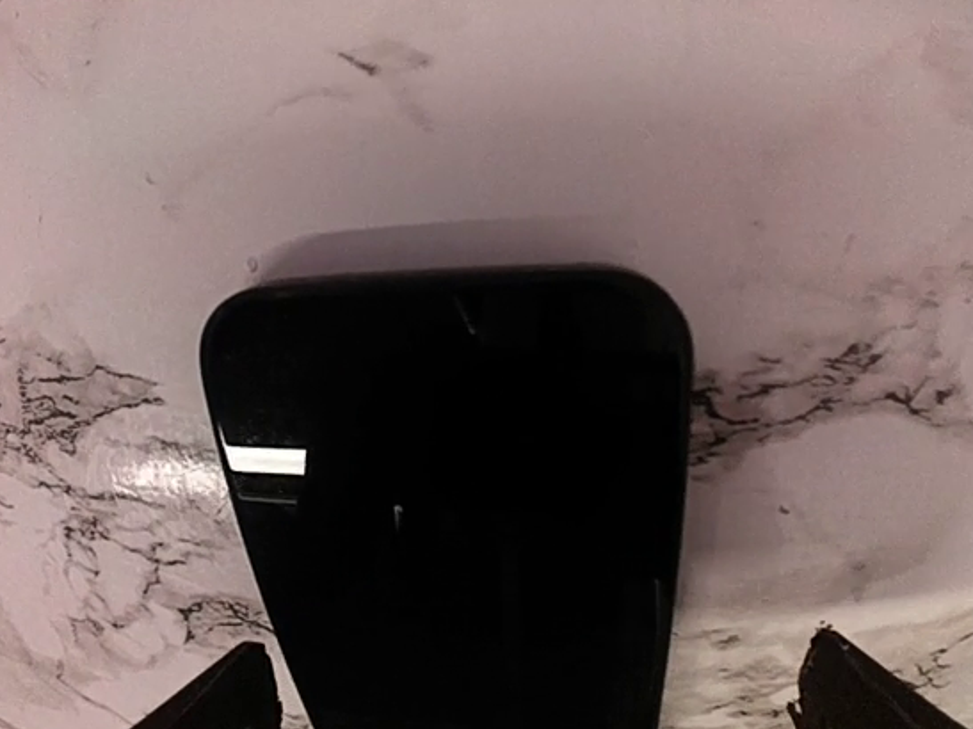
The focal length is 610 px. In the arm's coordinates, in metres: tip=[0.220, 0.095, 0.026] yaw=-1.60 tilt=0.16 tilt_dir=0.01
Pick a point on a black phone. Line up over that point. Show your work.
Black phone: at (454, 445)
Spot straight below the gripper: (539, 658)
Gap right in the image ~ -0.011 m
Gap up in the image ~ 0.042 m
Image right, in the arm's axes = (cos(yaw), sin(yaw)) = (cos(-1.60), sin(-1.60)) = (-0.029, -1.000)
Image up, in the arm's axes = (-sin(yaw), cos(yaw)) = (1.000, -0.029)
Move = gap right * image right + gap up * image up = -0.011 * (-0.029, -1.000) + 0.042 * (1.000, -0.029) = (0.042, 0.010) m
Target = tip + move = (0.220, 0.095) + (0.042, 0.010) = (0.262, 0.105) m
Distance to move = sqrt(0.042**2 + 0.010**2) = 0.043 m
Lined up already (within 0.02 m)? 0.043 >= 0.02, so no
